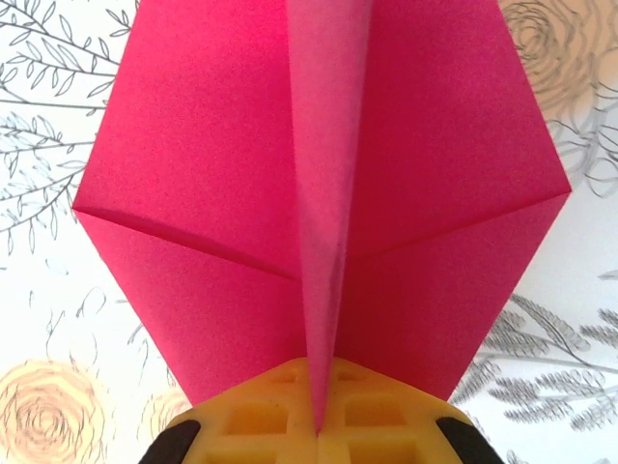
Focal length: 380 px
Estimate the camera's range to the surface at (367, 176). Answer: Around 0.075 metres.
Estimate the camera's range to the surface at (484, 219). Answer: Around 0.078 metres.
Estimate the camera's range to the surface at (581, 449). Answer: Around 0.105 metres.
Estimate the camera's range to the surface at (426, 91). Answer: Around 0.074 metres.
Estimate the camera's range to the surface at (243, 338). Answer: Around 0.083 metres.
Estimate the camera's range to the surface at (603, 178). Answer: Around 0.099 metres.
